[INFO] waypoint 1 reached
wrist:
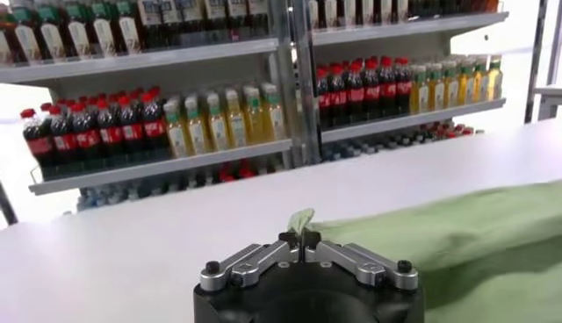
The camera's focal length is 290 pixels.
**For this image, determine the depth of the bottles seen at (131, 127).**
approx. 97.4 centimeters

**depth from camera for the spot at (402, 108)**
approx. 119.4 centimeters

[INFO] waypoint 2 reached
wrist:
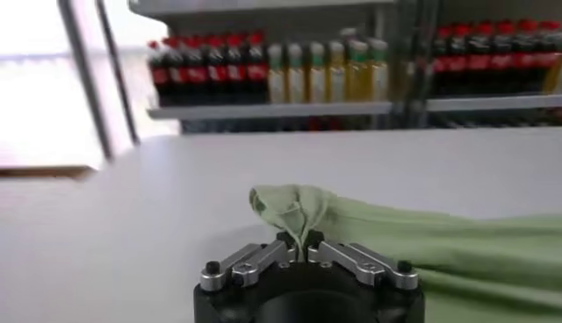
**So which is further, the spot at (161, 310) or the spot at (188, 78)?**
the spot at (188, 78)

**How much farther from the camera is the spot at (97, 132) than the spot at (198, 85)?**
approx. 78.9 centimeters

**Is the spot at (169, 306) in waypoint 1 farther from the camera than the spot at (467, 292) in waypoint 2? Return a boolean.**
true

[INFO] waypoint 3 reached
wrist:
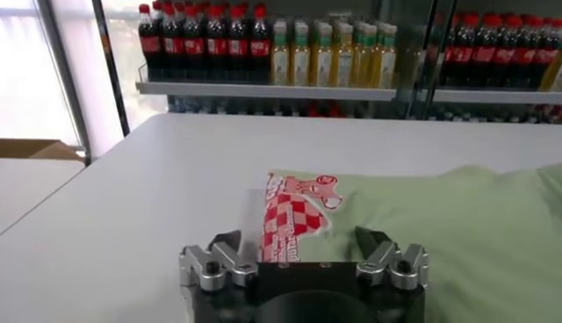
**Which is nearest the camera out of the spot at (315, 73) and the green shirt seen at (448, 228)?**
the green shirt seen at (448, 228)

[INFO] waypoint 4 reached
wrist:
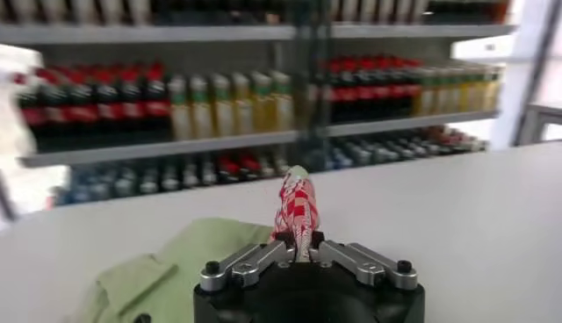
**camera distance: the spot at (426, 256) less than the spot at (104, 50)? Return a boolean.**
true

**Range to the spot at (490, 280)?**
approx. 31.8 centimeters

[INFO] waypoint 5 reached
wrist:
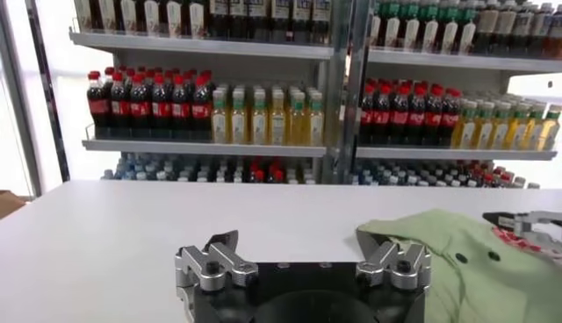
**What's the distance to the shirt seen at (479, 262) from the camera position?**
approx. 36.1 centimeters

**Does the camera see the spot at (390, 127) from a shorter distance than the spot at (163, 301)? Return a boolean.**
false

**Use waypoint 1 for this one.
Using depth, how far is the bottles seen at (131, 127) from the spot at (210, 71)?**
approx. 47.6 centimeters

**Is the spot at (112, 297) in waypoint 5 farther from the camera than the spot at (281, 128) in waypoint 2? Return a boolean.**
false

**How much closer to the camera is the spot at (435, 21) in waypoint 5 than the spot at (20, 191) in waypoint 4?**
40.8 centimeters

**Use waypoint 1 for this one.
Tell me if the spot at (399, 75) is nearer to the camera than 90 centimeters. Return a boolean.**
false

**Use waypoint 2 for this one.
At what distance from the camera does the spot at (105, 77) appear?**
approx. 172.8 centimeters

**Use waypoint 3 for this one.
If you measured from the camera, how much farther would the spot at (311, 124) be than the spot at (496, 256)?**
approx. 24.5 centimeters

